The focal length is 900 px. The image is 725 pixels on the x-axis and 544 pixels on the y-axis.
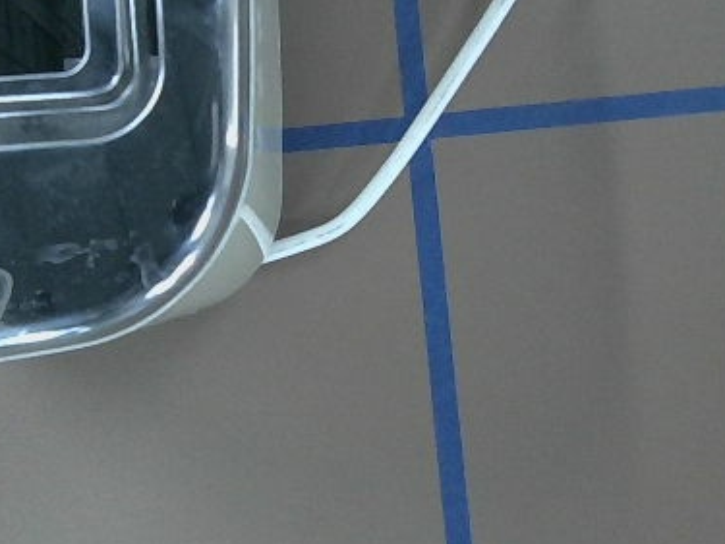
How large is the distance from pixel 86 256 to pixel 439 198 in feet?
0.669

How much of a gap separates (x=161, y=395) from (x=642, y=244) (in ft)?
0.653

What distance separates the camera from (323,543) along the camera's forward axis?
35.8 centimetres

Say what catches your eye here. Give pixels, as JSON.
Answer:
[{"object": "white cord", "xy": [493, 16]}]

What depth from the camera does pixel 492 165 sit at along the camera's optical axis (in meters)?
0.359

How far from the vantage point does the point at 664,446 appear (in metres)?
0.364

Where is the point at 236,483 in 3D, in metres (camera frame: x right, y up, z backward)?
(-0.050, -0.083, -0.356)

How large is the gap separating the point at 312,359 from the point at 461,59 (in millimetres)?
130

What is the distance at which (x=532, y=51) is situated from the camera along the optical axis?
359 millimetres

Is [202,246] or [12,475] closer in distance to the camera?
[202,246]

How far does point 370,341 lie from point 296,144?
0.274 feet

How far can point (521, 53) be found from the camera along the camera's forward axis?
35.9 cm

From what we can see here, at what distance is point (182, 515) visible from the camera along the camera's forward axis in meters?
0.356

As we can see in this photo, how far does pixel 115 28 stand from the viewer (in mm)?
175

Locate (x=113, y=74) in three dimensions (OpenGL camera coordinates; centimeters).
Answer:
(-5.0, 4.0, -17.5)

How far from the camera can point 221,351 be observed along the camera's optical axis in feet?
1.166

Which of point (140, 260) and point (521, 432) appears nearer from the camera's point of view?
point (140, 260)
